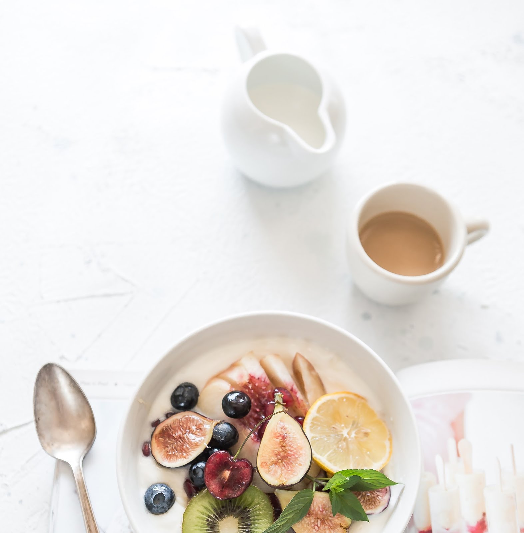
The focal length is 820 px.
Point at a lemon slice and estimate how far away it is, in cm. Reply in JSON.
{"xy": [346, 434], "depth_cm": 45.5}
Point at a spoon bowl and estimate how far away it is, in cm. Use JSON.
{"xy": [63, 415], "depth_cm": 48.8}
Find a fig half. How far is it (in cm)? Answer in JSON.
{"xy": [283, 450], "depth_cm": 43.5}
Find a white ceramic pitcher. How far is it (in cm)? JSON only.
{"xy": [281, 115], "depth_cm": 53.8}
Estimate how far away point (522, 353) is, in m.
0.522
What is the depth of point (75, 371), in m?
0.509
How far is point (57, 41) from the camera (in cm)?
59.3
